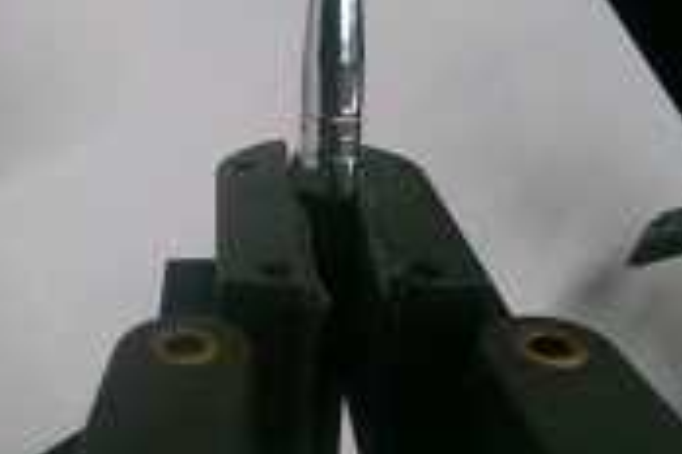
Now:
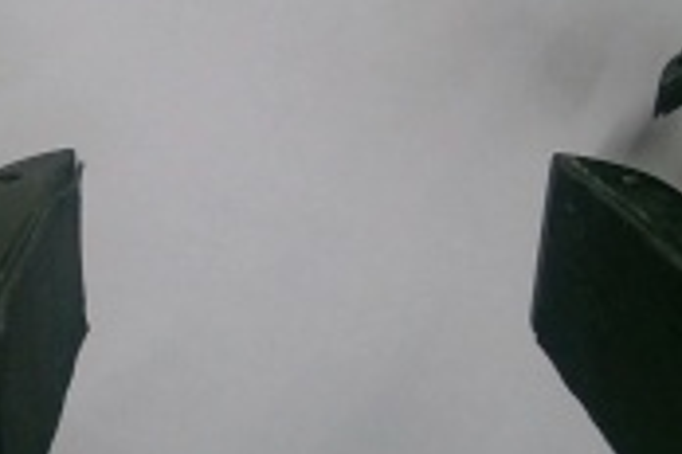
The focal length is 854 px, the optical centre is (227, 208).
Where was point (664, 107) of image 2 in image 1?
[637, 260]
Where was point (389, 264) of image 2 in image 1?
hidden
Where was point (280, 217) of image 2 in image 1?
hidden
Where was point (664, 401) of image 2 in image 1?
on the gripper
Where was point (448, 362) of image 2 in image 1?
out of view
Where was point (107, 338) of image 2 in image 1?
hidden
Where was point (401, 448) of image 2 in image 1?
out of view
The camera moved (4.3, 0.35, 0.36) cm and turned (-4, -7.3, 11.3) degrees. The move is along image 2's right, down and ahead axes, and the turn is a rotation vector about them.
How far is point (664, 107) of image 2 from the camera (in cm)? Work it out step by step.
Match in image 1: (637, 260)
Lens distortion: small
Corrected for the turn = (637, 260) rotated by (4, 7.3, -11.3) degrees = (777, 104)
Parallax in x = 777 − 664 = 113 px
Pixels from centre = 777 − 227 = 550 px
Depth = (focal length × move right − pixels from centre × move ahead) ÷ parallax = (854 × 4.3 − 550 × 0.36) ÷ 113 = (3672.2 − 198) ÷ 113 = 3474.2 ÷ 113 = 30.7 cm
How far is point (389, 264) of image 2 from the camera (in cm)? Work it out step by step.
Match in image 1: hidden, so can't triangulate
Estimated depth ≈ 26.1 cm
